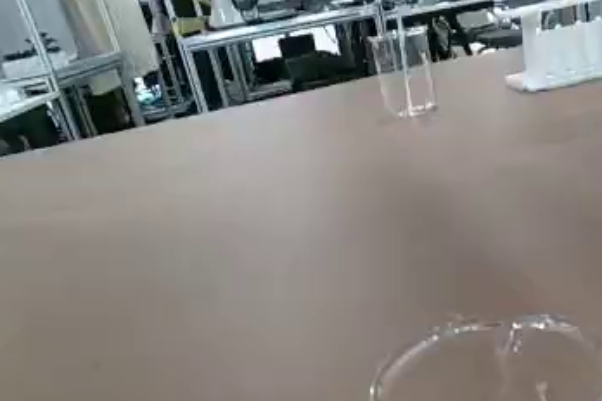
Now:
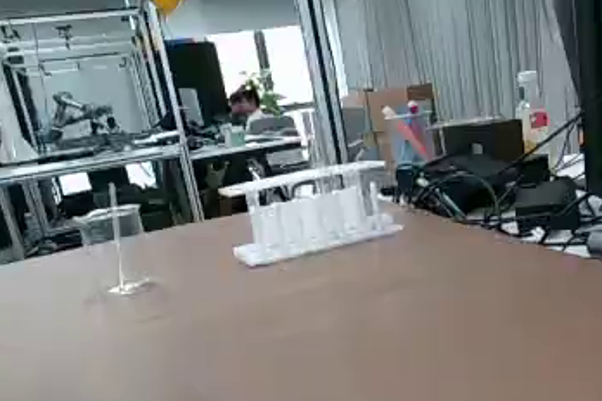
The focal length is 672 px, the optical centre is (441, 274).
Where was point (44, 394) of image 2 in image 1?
[397, 185]
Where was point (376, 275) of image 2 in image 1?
out of view
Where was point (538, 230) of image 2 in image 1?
out of view
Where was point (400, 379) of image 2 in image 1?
out of view
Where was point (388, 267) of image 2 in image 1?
out of view
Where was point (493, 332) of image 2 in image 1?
out of view
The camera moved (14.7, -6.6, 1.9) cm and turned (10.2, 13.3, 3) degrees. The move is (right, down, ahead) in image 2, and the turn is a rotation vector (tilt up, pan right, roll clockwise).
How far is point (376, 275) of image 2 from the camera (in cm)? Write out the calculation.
In image 1: out of view, so can't triangulate
Depth ≈ 74.2 cm
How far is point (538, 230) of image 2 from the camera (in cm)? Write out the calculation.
In image 1: out of view, so can't triangulate
Depth ≈ 83.0 cm
